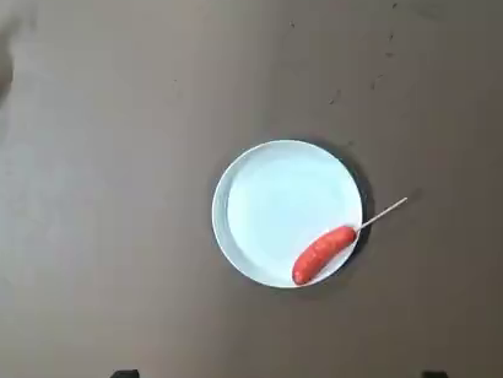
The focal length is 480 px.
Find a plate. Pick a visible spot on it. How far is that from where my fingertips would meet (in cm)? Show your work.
Where the fingertips would meet: pixel (284, 376), depth ≈ 15.6 cm
Plate: pixel (272, 200), depth ≈ 58.7 cm
Ahead = object depth - fingertip depth = 58.7 - 15.6 = 43.1 cm
Right of the fingertips ≈ -3.8 cm
Down from the fingertips ≈ -6.5 cm
Straight-line distance = √(ahead² + right² + down²) = √(43.1² + (-3.8)² + (-6.5)²) = 43.8 cm
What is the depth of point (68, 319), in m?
0.62
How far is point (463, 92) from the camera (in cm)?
56.8
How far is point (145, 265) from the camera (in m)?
0.61
